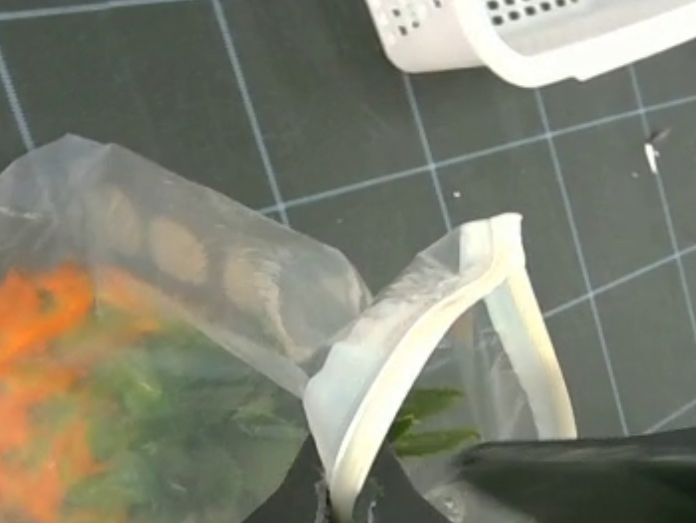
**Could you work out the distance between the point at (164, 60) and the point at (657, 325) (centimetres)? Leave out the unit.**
38.0

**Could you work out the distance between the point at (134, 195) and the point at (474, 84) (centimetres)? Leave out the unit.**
23.0

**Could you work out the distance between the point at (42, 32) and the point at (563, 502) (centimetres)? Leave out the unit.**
29.1

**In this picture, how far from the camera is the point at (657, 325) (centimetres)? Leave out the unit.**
55.4

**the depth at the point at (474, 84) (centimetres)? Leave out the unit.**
48.7

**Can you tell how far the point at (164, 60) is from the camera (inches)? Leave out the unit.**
14.9

